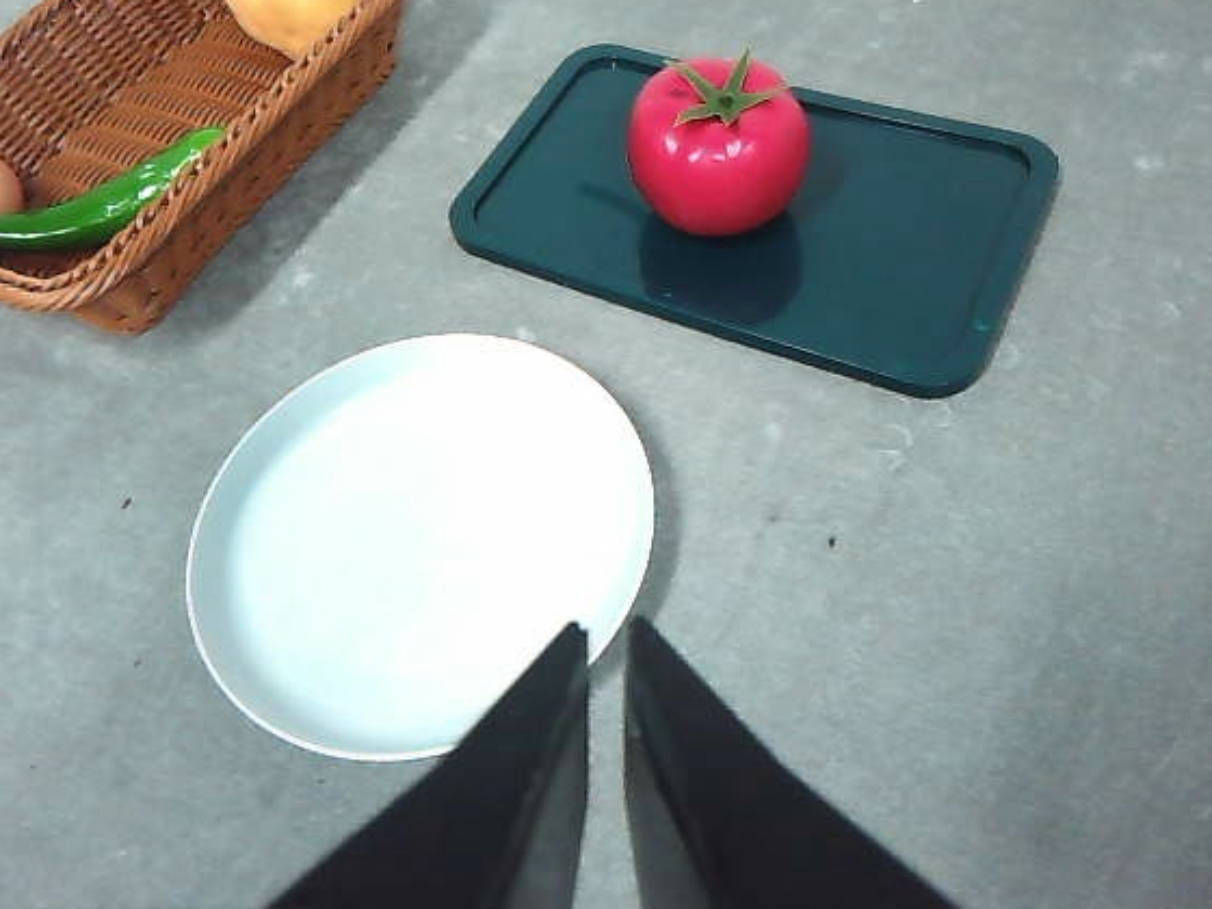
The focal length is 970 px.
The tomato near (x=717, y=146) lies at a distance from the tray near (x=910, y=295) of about 4.3 in.
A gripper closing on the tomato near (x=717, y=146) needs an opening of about 3.2 in.
